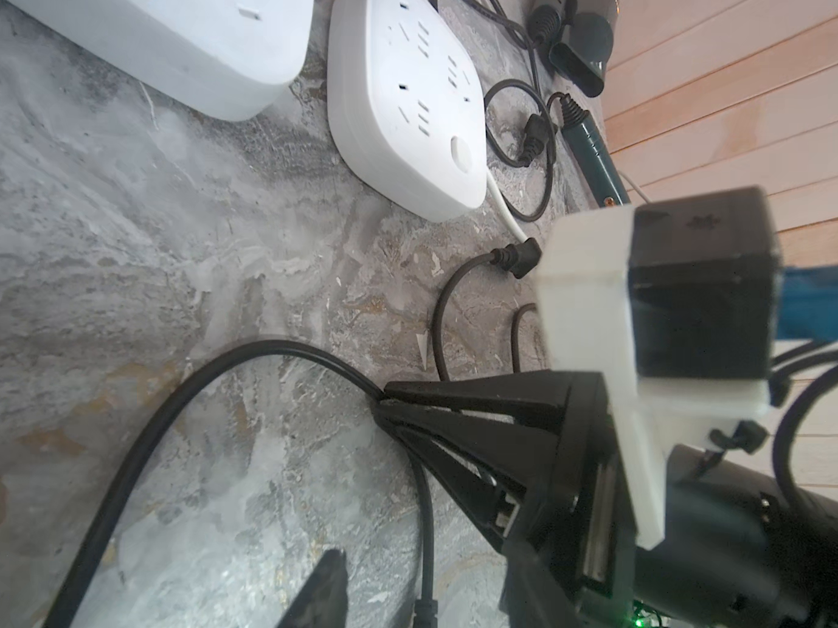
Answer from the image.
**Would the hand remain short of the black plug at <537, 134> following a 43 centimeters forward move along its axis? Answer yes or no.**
No

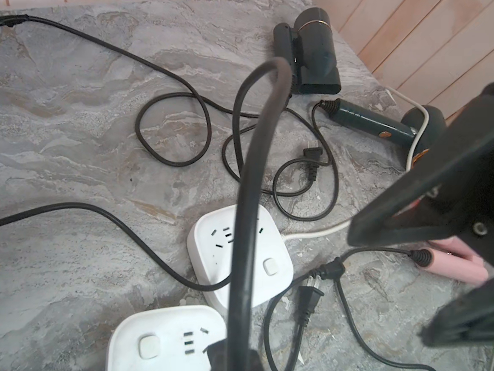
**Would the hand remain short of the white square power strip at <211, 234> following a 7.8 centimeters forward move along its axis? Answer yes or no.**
Yes

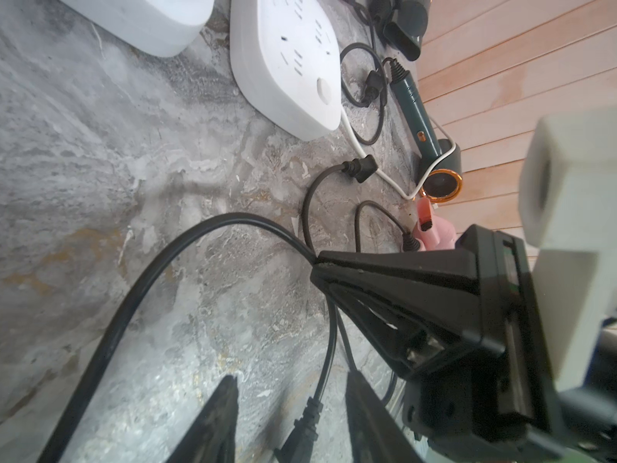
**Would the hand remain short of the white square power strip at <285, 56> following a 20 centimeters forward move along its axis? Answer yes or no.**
No

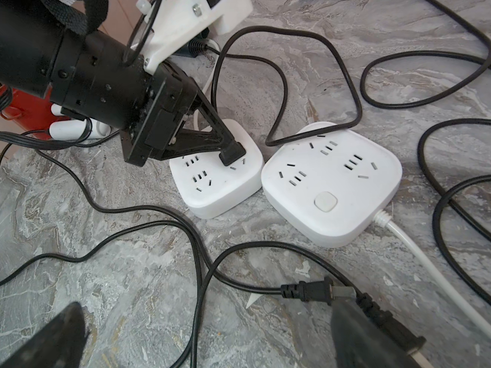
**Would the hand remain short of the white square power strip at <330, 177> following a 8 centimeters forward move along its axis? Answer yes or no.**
Yes

